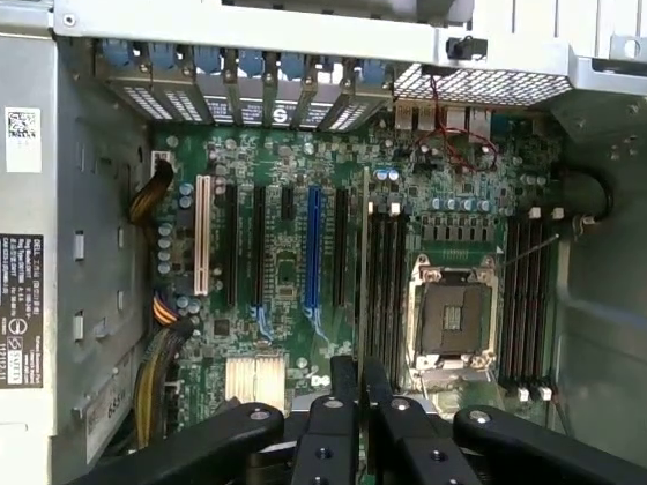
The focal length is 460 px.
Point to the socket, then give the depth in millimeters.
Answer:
(450, 321), 370 millimeters

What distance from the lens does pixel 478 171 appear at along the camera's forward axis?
366 mm

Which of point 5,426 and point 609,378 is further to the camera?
point 609,378

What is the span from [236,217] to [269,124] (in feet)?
0.239

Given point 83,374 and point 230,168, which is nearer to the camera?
point 83,374

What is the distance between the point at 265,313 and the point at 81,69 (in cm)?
20.6

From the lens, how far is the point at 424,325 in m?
0.367

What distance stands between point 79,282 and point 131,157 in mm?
108

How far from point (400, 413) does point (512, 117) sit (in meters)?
0.324

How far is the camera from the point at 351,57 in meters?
0.198

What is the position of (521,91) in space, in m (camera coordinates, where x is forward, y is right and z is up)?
(0.259, 0.113, 0.086)

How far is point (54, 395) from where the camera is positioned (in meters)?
0.194

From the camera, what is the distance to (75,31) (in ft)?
0.588

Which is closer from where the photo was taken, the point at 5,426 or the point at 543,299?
the point at 5,426

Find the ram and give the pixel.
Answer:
(364,291)

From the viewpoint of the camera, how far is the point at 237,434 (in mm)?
93

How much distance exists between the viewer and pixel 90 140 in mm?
224

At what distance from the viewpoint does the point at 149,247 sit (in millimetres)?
331

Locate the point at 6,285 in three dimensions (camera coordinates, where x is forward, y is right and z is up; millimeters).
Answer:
(185, -131, -18)
